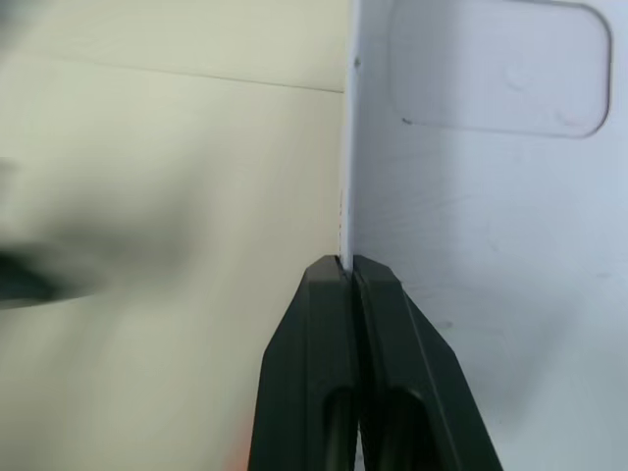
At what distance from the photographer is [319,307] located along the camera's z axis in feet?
0.228

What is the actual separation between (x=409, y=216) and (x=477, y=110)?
0.148 ft

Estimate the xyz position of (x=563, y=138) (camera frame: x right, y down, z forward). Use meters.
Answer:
(0.087, -0.033, 0.131)

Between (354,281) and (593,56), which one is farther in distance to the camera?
(593,56)

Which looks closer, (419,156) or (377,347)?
(377,347)

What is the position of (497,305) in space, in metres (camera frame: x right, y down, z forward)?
(0.056, 0.021, 0.115)

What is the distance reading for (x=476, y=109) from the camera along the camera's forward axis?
12.7 cm

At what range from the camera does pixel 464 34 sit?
0.130 m

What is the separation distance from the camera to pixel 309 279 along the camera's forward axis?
0.255 ft

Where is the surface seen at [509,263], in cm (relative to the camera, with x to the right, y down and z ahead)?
(6.2, 0.9, 11.9)

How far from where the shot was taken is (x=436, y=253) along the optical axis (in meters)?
0.115

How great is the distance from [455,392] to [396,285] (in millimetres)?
22

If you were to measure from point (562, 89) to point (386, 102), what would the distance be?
6.4 cm

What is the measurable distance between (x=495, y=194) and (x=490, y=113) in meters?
0.028

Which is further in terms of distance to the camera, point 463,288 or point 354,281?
point 463,288

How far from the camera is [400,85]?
126 mm

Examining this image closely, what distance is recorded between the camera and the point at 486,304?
11.5cm

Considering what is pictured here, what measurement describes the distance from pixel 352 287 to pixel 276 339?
0.020 meters

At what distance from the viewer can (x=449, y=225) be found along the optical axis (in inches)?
4.62

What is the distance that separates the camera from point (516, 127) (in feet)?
0.423
